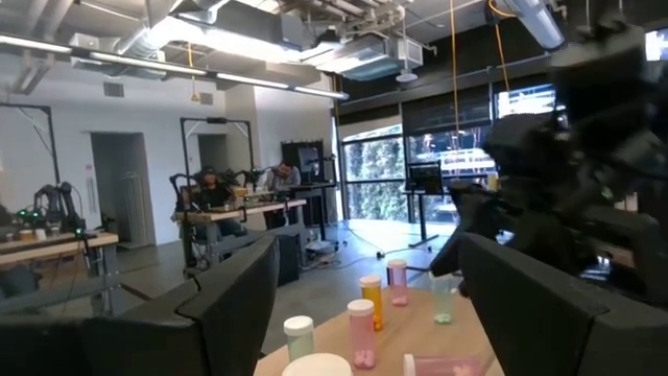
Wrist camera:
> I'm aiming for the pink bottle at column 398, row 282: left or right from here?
right
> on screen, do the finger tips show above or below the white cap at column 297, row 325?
above
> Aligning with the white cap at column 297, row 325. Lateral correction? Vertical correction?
left 5 cm, down 16 cm
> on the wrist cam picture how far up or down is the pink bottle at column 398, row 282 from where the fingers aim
down 23 cm
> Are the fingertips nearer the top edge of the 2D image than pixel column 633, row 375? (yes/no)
yes
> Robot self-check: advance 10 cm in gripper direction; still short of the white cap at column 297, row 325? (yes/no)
yes
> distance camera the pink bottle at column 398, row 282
48 cm
